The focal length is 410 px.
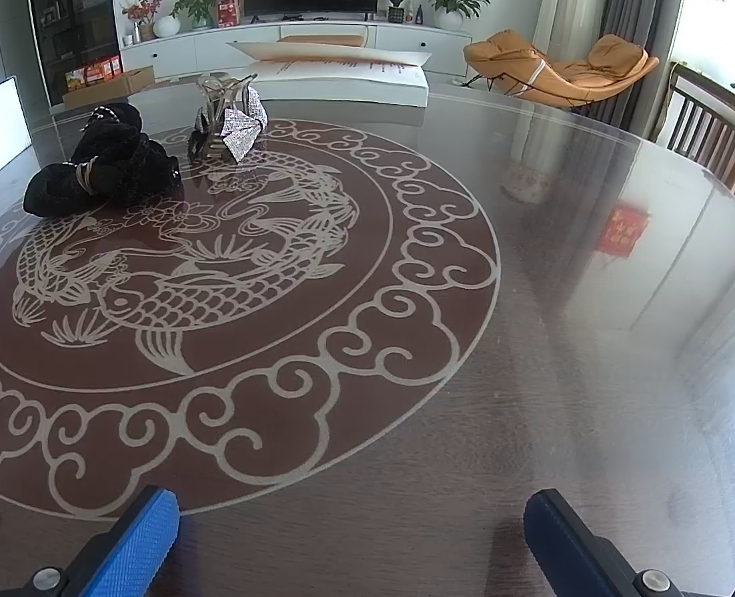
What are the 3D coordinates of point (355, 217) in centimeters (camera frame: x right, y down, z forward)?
(-0.6, -4.3, 21.8)

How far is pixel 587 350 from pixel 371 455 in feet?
0.354

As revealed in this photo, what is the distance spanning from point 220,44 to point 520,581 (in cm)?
304.9

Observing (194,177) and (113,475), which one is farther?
(194,177)

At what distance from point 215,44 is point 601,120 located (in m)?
2.479

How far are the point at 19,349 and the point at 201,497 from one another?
0.124m

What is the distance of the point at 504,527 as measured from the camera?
0.345ft

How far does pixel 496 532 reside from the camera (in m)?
0.104

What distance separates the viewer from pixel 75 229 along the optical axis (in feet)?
0.686

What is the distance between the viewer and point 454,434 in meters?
0.128

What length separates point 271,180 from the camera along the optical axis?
0.808 ft

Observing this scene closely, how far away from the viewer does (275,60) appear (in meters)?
0.430

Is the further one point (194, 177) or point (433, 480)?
point (194, 177)

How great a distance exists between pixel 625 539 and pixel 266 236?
0.667 feet

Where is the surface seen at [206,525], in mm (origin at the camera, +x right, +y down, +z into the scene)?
(-47, 64, 100)

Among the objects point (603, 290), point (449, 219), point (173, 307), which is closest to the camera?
point (173, 307)

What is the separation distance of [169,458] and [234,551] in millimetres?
38

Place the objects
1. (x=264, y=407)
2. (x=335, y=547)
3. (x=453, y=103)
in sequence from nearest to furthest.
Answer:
1. (x=335, y=547)
2. (x=264, y=407)
3. (x=453, y=103)

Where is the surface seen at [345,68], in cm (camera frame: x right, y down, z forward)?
(-2.1, -25.7, 40.4)

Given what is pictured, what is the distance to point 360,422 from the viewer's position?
0.425ft

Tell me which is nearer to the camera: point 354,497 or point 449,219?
point 354,497

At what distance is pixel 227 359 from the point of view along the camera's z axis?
14.4 centimetres

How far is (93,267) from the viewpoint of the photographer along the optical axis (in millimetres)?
182
